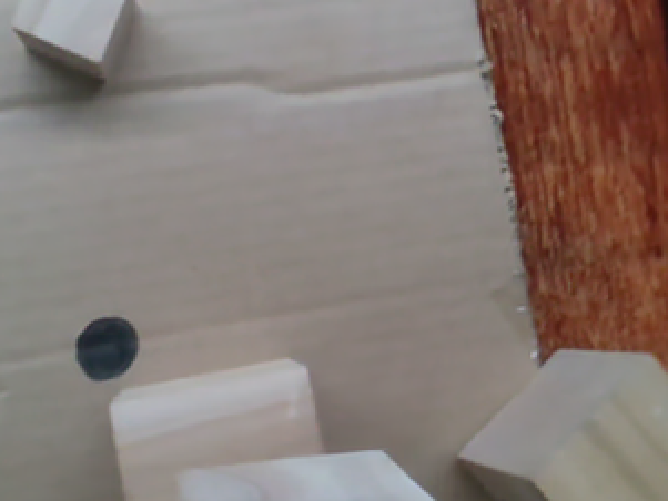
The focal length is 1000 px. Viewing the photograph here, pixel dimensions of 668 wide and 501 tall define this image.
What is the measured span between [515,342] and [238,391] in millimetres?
123

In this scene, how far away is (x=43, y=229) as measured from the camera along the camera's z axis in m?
0.350

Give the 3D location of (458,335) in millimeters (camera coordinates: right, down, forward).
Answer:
(46, 32, 371)

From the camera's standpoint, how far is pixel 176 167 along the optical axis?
0.358 m

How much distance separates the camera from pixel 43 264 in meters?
0.350

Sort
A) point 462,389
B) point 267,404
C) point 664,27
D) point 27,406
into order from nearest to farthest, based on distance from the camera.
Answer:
point 267,404
point 27,406
point 462,389
point 664,27

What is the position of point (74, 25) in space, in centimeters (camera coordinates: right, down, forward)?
(-8.3, -7.2, 32.5)

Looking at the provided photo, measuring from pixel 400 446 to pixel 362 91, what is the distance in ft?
0.430

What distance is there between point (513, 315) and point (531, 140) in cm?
6.8

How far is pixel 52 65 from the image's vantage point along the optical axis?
0.353 m

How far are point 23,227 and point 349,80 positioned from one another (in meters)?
0.128

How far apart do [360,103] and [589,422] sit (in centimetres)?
14.1

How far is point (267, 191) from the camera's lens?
1.190 feet

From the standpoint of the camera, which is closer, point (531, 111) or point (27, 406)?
point (27, 406)

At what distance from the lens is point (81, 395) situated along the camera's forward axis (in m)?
0.349

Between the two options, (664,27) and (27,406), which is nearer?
(27,406)

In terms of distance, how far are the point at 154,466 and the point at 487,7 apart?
213 millimetres

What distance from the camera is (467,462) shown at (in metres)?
0.358

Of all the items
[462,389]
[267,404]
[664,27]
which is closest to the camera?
[267,404]

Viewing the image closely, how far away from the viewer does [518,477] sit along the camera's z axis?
0.317 meters

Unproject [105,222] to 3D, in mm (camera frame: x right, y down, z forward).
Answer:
(-81, -10, 353)

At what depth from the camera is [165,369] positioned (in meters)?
0.353

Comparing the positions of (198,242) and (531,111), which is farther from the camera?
(531,111)
